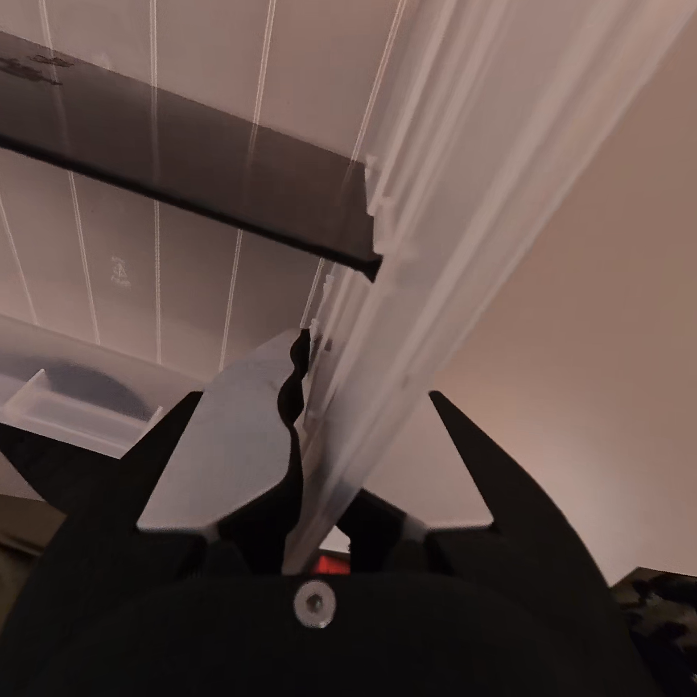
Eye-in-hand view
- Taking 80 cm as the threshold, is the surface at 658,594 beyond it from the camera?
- Yes.
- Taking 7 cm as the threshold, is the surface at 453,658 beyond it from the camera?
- No.
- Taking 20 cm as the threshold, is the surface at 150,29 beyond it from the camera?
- No.
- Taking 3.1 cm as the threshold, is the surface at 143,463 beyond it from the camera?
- Yes.
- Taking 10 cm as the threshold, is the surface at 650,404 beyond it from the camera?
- Yes.
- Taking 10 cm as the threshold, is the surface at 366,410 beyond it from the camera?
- No.
